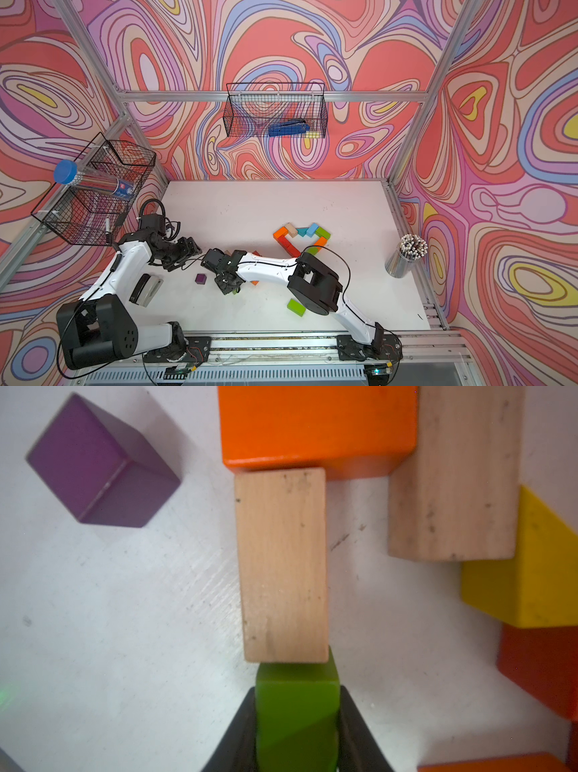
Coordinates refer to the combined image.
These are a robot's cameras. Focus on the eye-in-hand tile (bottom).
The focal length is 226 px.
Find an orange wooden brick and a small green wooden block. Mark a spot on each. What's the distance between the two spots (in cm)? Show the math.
Orange wooden brick: at (316, 417), depth ≈ 6.8 cm
Small green wooden block: at (297, 722), depth ≈ 7.6 cm
Difference across the image ≈ 9.0 cm
Depth difference = 7.6 − 6.8 = 0.8 cm
Distance = √(difference across the image² + depth difference²) = √(9.0² + 0.8²) = 9.0 cm
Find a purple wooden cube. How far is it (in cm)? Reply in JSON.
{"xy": [100, 463], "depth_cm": 7.6}
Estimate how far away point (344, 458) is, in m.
0.071
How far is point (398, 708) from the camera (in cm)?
10.7
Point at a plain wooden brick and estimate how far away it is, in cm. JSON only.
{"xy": [283, 564], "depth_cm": 7.4}
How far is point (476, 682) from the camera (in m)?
0.102
